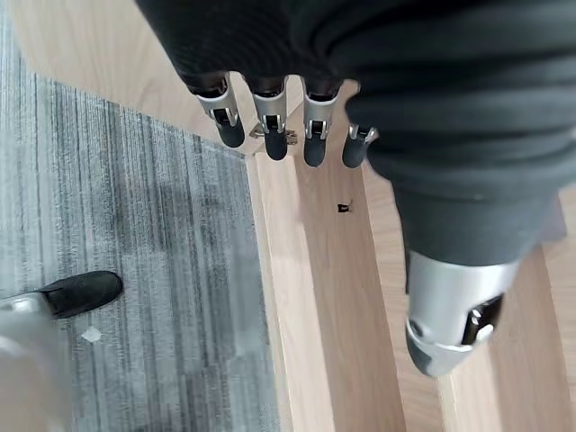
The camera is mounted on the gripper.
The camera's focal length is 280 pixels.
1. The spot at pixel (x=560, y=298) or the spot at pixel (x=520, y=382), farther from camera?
The spot at pixel (x=560, y=298).
